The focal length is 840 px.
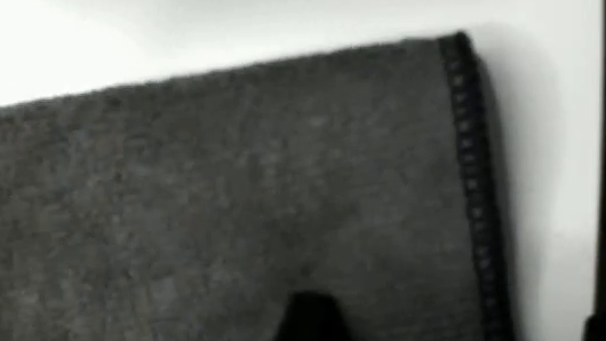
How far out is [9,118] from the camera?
0.179 m

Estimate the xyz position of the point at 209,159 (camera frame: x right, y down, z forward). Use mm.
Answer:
(-19, -2, 170)

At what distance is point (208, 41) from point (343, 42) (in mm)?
28

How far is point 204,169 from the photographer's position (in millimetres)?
169

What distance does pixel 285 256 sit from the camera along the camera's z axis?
172 mm

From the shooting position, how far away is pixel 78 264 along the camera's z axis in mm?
176

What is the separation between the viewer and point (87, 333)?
6.91 inches

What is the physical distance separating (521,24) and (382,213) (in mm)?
46

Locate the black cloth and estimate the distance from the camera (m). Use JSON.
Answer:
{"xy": [72, 230], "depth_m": 0.175}

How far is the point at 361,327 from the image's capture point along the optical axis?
0.168 meters

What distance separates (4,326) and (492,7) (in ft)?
0.398

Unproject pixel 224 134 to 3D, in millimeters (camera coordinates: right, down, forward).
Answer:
(-16, -7, 171)

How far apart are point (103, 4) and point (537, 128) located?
9.3cm

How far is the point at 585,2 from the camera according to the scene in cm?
16.7

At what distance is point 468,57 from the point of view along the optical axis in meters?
0.164
